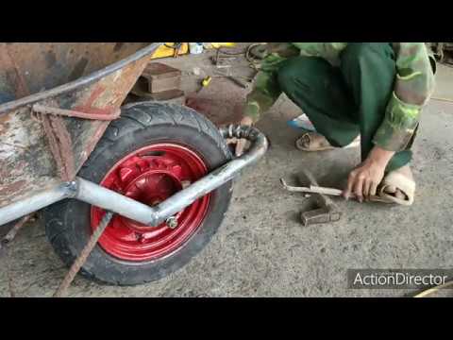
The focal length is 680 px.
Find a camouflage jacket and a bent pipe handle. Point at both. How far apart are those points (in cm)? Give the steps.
Camouflage jacket: at (397, 105), depth ≈ 173.3 cm
Bent pipe handle: at (181, 195), depth ≈ 160.0 cm
Difference in the image plane ≈ 58.7 cm
Depth difference = 173.3 - 160.0 = 13.3 cm
Straight-line distance = √(difference in the image plane² + depth difference²) = √(58.7² + 13.3²) = 60.2 cm
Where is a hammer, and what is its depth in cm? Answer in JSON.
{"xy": [321, 203], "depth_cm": 196.6}
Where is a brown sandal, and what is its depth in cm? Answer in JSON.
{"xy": [322, 145], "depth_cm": 224.1}
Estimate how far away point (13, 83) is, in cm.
177.9
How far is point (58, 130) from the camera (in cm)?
136.6
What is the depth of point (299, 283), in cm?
173.5
